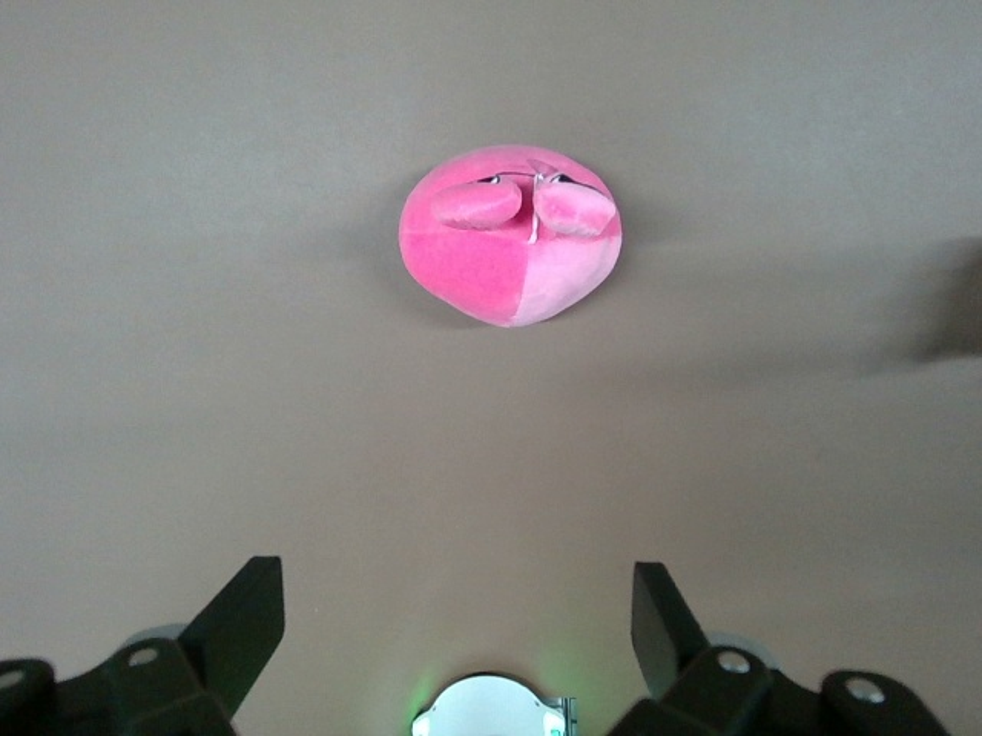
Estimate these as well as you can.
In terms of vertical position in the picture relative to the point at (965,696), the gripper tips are further up.
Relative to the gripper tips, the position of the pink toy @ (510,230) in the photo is higher.
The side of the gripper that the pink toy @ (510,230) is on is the right.
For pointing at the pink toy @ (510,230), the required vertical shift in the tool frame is up.
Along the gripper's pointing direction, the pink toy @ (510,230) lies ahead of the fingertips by 282 mm.
